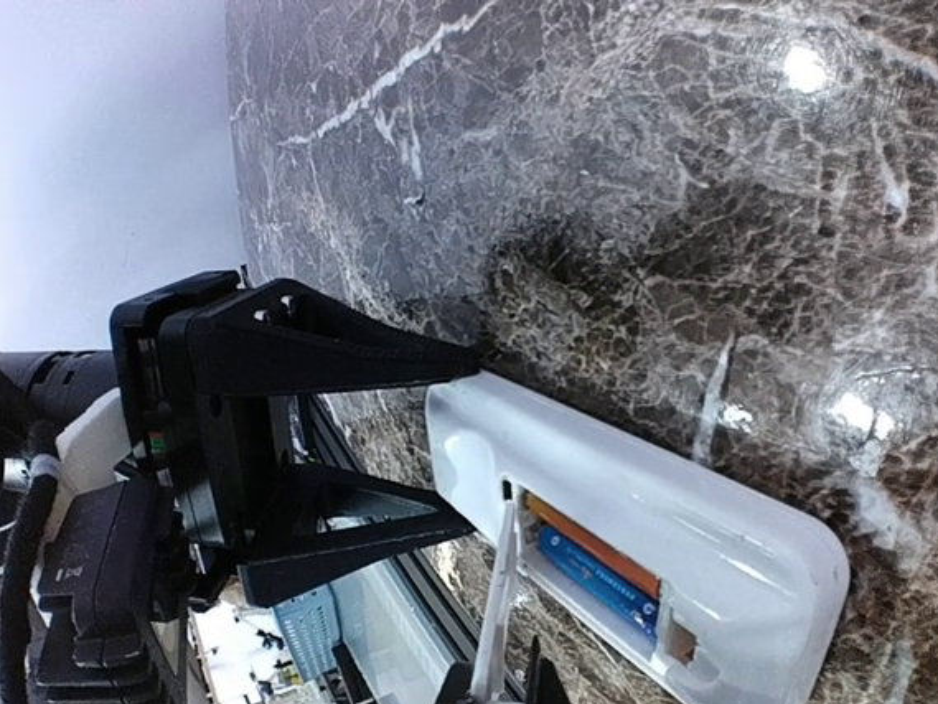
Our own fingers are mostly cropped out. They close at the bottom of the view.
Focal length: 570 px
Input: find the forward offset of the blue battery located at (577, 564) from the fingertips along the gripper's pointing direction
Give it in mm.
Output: 30 millimeters.
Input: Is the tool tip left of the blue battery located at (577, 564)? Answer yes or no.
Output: Yes.
